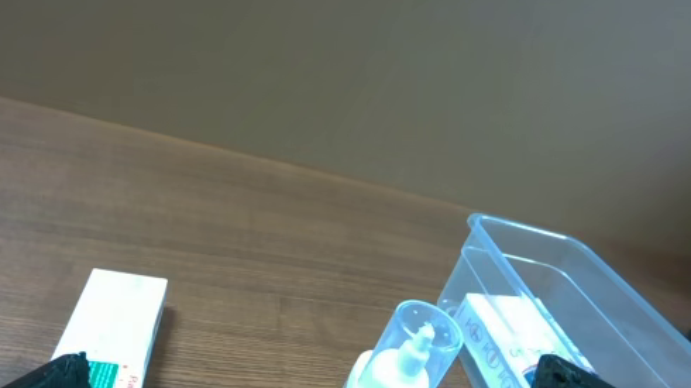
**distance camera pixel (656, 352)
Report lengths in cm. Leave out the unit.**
35.3

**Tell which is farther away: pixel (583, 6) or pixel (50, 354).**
pixel (583, 6)

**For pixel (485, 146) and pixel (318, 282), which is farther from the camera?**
pixel (485, 146)

